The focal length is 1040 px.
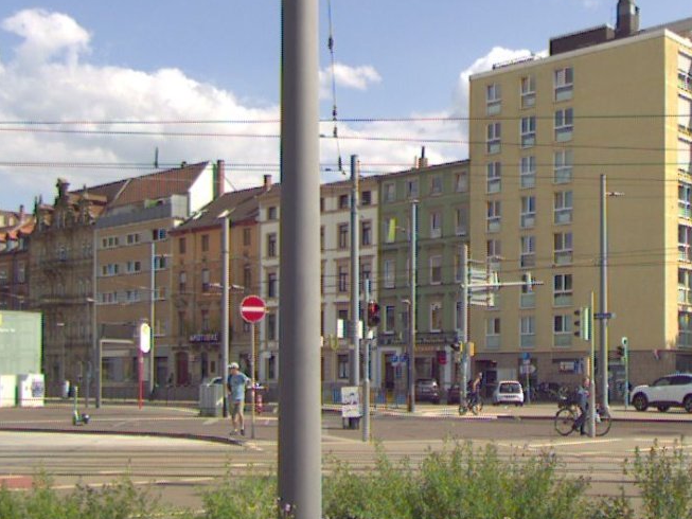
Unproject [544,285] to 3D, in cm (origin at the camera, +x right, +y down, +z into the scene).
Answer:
(1366, 173, 7123)

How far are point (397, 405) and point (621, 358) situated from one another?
26272mm

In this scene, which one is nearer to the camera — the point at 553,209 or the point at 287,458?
the point at 287,458

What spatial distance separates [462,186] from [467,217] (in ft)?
7.57

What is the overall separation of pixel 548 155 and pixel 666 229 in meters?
10.1

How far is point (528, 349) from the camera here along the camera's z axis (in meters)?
71.8

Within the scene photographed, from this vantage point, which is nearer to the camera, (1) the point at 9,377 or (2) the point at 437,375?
(1) the point at 9,377

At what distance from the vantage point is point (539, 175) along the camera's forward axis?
237 ft

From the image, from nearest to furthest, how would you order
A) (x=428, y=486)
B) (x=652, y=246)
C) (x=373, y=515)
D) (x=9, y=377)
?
1. (x=373, y=515)
2. (x=428, y=486)
3. (x=9, y=377)
4. (x=652, y=246)

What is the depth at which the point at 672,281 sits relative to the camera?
66.5m

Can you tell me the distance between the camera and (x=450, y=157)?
78.0 m

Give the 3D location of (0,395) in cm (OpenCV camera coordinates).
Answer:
(-1522, 582, 4666)

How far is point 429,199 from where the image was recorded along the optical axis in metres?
78.9

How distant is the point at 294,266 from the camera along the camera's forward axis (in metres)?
6.67

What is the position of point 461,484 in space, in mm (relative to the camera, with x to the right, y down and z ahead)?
(900, 1669, 7920)

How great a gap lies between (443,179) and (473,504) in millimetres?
71348

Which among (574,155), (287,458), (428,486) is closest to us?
(287,458)

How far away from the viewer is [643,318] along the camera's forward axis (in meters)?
65.7

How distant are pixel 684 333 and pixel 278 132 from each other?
2587 inches

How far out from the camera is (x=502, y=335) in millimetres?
73272

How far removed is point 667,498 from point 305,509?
2.82m

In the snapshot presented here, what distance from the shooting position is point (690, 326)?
6816cm

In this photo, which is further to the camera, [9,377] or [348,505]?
[9,377]
